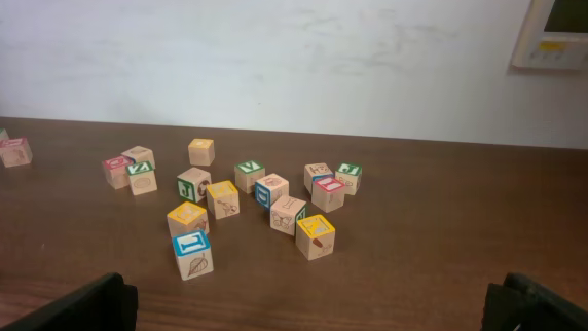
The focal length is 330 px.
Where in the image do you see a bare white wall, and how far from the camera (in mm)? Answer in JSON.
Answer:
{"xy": [274, 49], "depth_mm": 559}

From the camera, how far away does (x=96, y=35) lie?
56.1 cm

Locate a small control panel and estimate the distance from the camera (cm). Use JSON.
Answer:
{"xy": [574, 26], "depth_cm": 51.0}

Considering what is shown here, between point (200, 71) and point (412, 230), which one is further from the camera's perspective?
point (200, 71)

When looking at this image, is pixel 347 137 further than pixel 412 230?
Yes

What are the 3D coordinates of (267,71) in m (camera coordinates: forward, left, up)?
(0.576, 0.045, 0.161)

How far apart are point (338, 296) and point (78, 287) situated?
0.774 ft

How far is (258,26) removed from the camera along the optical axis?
0.543 metres

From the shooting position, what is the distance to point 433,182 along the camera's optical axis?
1.586ft

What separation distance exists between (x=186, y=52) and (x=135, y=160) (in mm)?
222

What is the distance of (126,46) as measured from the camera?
568 millimetres

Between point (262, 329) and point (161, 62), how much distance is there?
1.588 ft

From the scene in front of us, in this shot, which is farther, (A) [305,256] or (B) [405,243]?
(B) [405,243]

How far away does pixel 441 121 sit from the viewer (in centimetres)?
60.5

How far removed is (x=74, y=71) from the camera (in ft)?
1.942

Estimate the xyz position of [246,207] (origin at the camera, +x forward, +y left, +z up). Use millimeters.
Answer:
(415, 59, -52)

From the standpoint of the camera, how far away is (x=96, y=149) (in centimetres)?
53.6

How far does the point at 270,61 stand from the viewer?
0.568 m

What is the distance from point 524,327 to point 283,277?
25.9 centimetres
